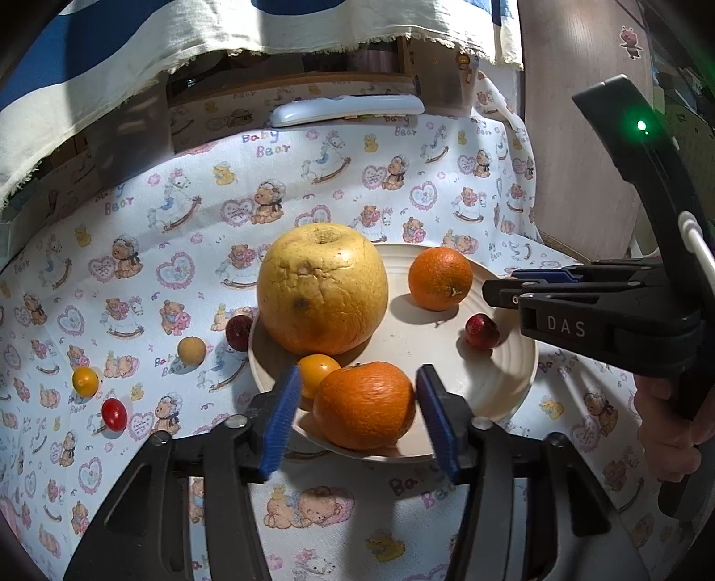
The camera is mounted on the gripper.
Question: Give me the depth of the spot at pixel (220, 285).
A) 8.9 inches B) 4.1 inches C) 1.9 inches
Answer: A

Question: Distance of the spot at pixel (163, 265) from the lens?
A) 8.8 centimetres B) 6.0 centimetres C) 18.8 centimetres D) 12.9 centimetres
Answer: C

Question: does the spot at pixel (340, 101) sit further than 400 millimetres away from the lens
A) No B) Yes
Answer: A

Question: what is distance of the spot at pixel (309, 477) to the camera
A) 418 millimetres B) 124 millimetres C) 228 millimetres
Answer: B

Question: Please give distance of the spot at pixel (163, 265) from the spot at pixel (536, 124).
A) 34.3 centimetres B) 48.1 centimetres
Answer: B

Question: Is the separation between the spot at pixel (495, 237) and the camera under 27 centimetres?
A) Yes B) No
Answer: B

